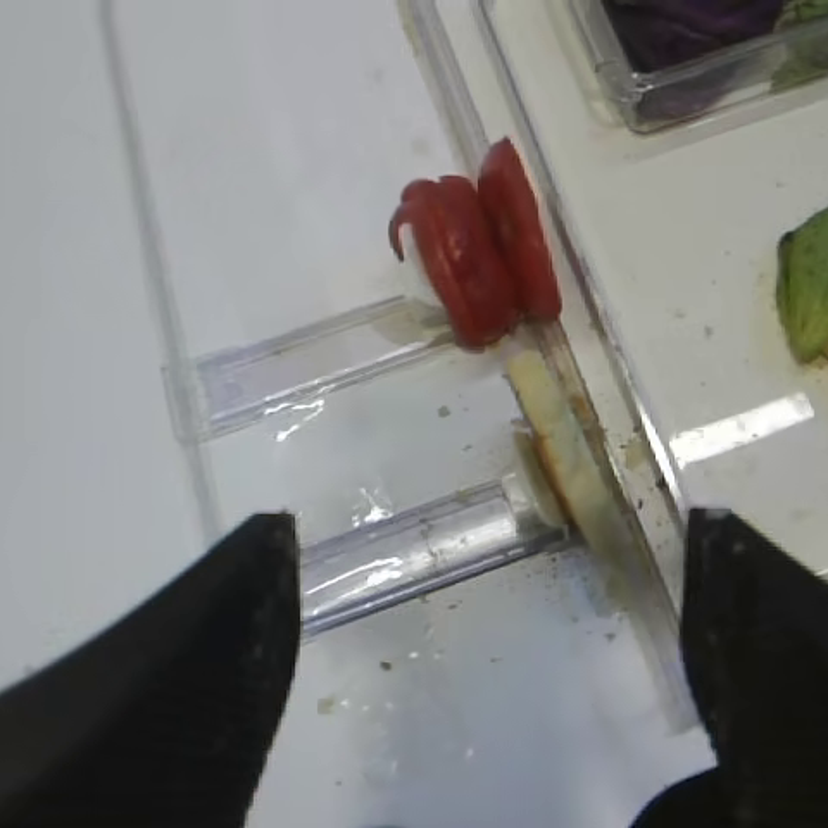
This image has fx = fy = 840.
Work out how far the gripper fingertips are from the tomato slices at column 473, row 250. In inches, please. Digits only.
9.7
